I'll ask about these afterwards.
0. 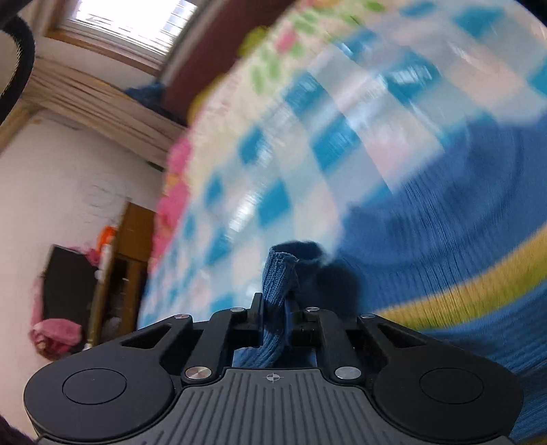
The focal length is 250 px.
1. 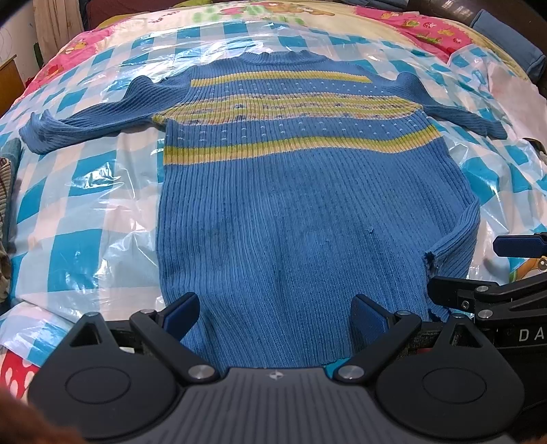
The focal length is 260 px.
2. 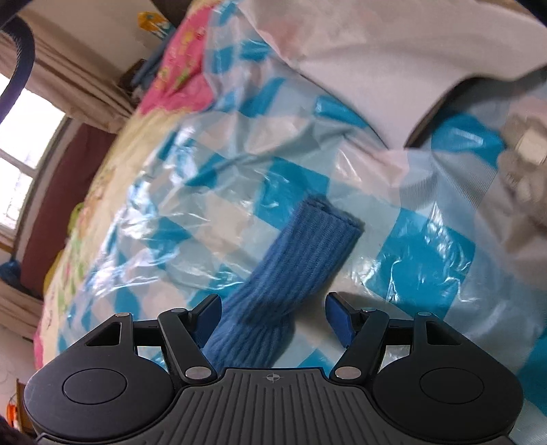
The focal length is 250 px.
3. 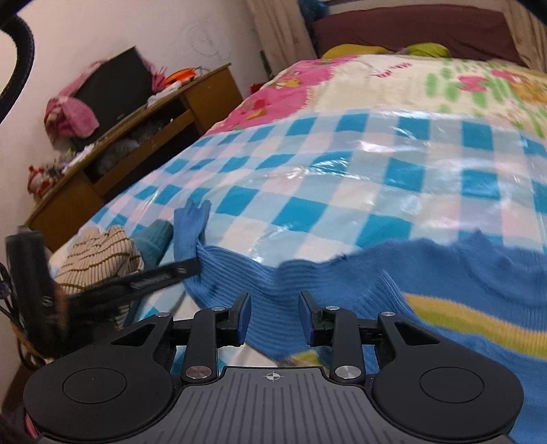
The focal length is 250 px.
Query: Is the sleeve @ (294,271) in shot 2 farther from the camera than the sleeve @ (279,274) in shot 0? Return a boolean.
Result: true
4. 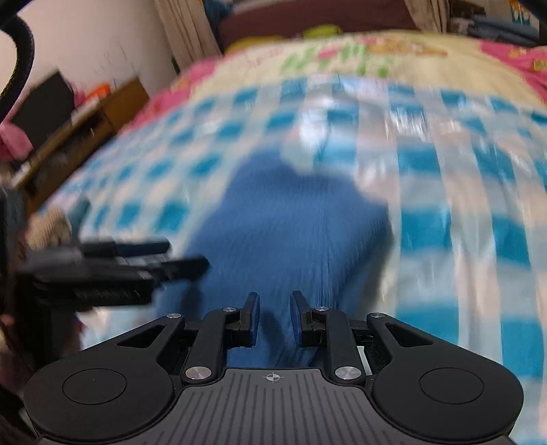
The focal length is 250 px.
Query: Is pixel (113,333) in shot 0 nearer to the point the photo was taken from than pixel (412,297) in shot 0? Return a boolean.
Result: false
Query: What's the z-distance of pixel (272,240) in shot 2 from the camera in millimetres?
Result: approximately 195 millimeters
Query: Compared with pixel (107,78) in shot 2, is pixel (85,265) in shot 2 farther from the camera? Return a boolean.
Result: false
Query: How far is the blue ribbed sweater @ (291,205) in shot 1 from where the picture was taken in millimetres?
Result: approximately 207 millimeters
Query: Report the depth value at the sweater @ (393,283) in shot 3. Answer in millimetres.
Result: approximately 198 millimeters
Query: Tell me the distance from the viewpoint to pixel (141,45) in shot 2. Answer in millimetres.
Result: approximately 1362 millimeters
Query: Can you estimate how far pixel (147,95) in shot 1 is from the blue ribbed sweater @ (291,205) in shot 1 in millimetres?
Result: approximately 247 millimeters
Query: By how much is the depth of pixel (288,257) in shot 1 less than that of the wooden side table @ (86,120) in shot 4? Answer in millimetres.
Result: 847 millimeters
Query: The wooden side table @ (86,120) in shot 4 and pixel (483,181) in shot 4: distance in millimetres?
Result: approximately 1656 millimeters
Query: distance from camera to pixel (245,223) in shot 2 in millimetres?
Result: approximately 218 millimeters
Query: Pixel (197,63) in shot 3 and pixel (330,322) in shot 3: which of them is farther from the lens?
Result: pixel (197,63) in shot 3
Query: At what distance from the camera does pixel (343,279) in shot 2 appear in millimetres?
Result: approximately 152 millimeters
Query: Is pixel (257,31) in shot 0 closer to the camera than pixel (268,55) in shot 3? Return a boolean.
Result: true
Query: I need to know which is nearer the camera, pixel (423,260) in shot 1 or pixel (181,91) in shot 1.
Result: pixel (423,260) in shot 1
